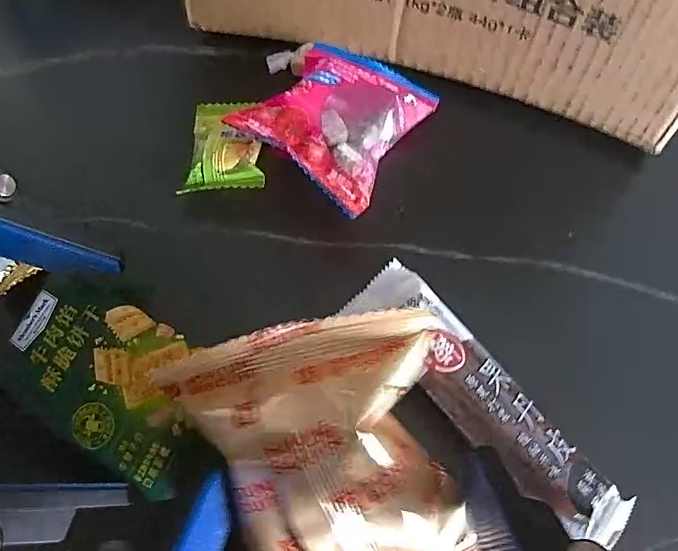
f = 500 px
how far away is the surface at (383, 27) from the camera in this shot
19.1 cm
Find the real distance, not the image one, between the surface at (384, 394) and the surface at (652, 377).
11.2 cm
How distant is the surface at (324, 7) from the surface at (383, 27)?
2.6 cm
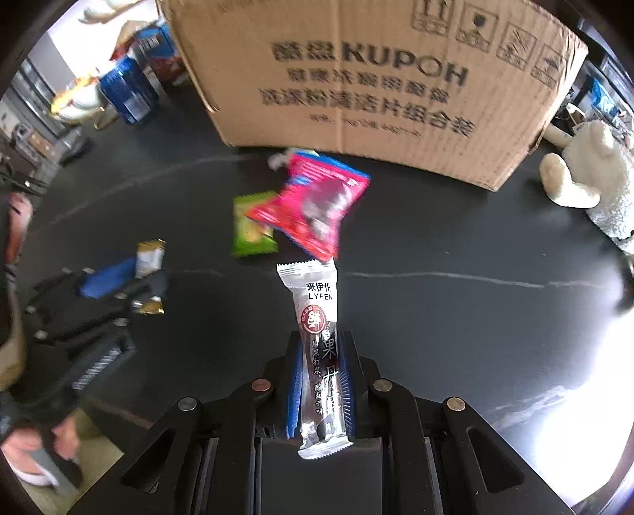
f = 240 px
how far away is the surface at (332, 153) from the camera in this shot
17.4 cm
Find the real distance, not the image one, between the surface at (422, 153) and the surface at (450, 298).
10.0 cm
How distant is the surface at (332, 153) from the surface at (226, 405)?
17.8 cm
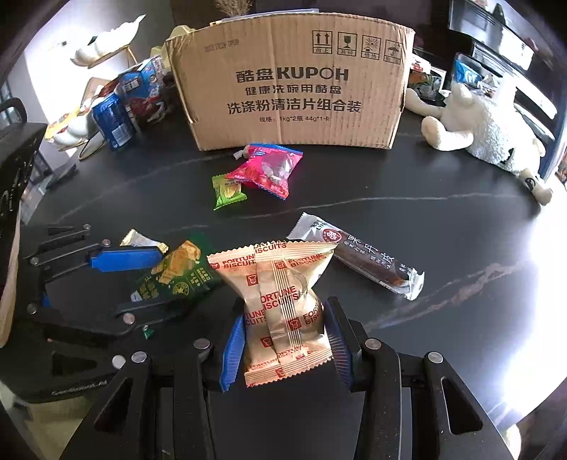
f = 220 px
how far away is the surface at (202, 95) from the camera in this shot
17.3 cm
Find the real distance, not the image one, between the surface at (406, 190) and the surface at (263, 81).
17.7 cm
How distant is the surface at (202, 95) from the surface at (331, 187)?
16.3 cm
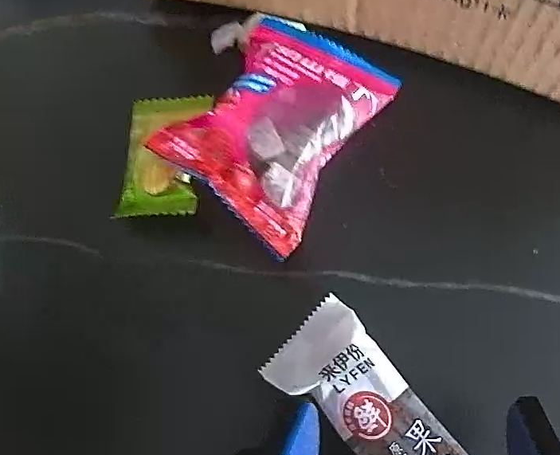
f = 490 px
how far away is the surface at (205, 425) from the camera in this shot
14.3 cm
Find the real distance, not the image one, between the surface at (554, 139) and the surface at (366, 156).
7.3 cm
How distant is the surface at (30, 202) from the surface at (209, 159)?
8.6 cm
